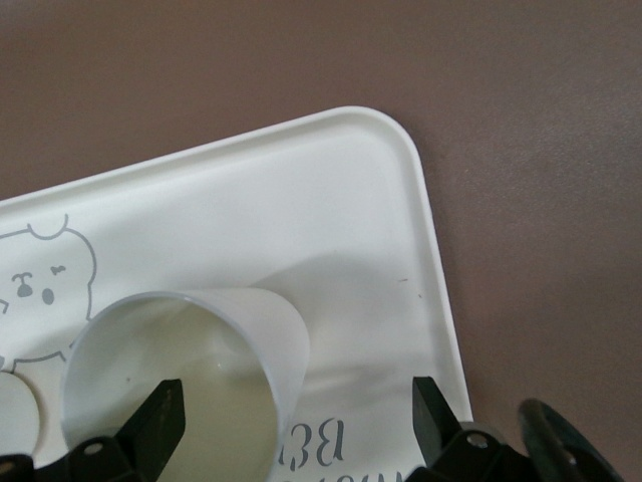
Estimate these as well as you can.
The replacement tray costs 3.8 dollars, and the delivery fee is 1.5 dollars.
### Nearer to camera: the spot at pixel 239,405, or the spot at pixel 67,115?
the spot at pixel 239,405

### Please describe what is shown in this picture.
The picture shows a white cup on a white tray, which rests on a brown surface, with parts of a black gripper visible along the bottom edge.

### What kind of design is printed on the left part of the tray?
A grey line drawing of an animal's face.

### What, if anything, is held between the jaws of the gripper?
Nothing is held.

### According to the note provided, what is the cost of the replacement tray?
3.8 dollars.

